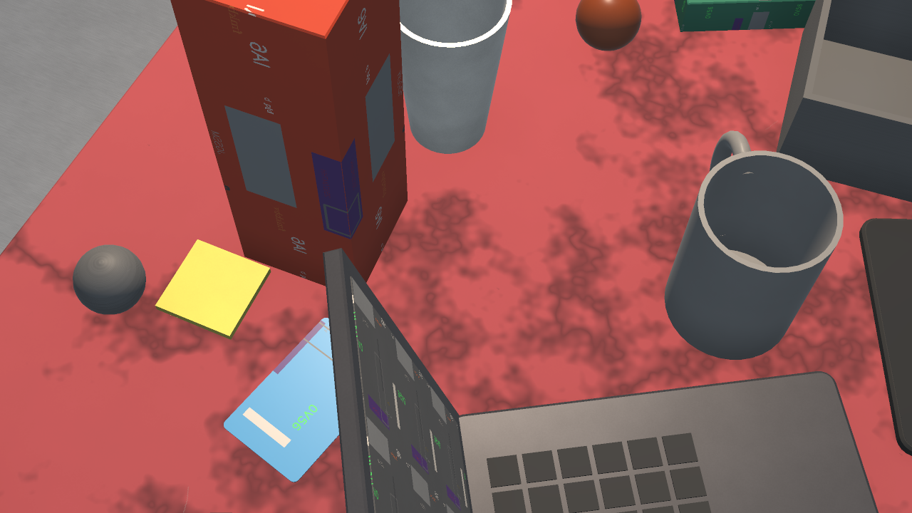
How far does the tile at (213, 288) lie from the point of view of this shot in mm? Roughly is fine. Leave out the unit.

669

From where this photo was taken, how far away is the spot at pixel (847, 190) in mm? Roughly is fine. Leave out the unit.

715

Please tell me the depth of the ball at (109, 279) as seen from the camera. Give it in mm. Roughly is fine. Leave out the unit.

635

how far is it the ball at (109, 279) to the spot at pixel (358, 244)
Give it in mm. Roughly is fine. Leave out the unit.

139

